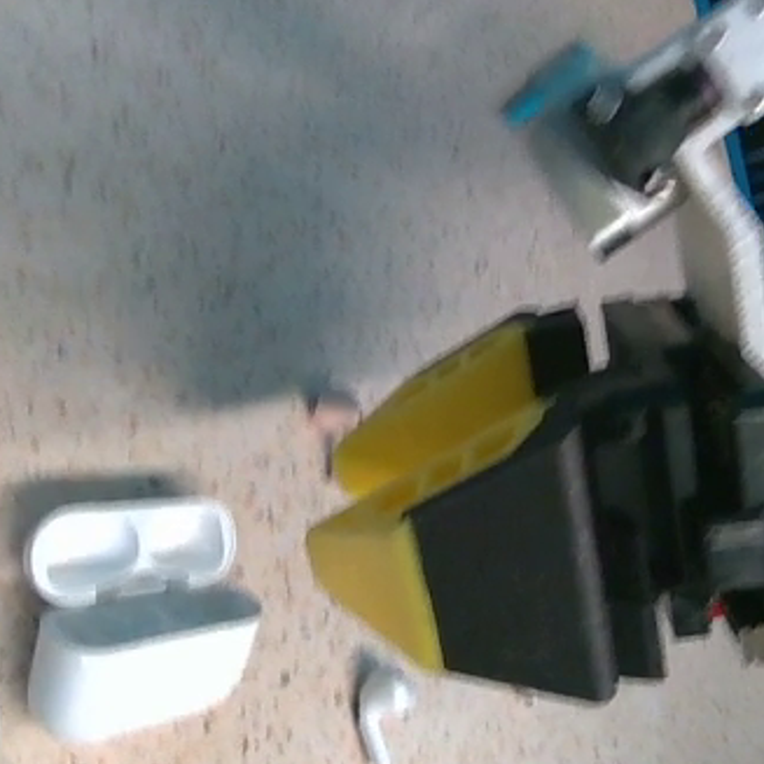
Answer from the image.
For my lab report, what is the width of the white charging case at pixel x=146, y=634?
[a] 0.13 m
[b] 0.05 m
[c] 0.03 m
[d] 0.08 m
b
Order the white earbud at pixel x=384, y=692 and the white charging case at pixel x=146, y=634 by distance to the camera: which is closest?
[a] the white earbud
[b] the white charging case
b
